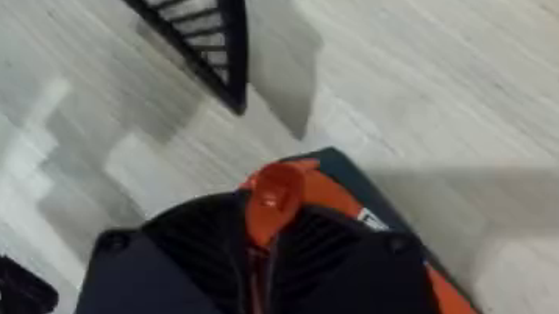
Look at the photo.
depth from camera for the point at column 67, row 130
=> The camera is 336 millimeters from the point at column 67, row 130.
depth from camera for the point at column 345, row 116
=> The camera is 316 millimeters from the point at column 345, row 116.
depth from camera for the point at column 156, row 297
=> The camera is 143 millimeters from the point at column 156, row 297.
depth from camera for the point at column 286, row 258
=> The camera is 168 millimeters from the point at column 286, row 258.
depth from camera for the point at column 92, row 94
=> The camera is 336 millimeters from the point at column 92, row 94.
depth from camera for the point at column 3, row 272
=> The camera is 190 millimeters from the point at column 3, row 272.
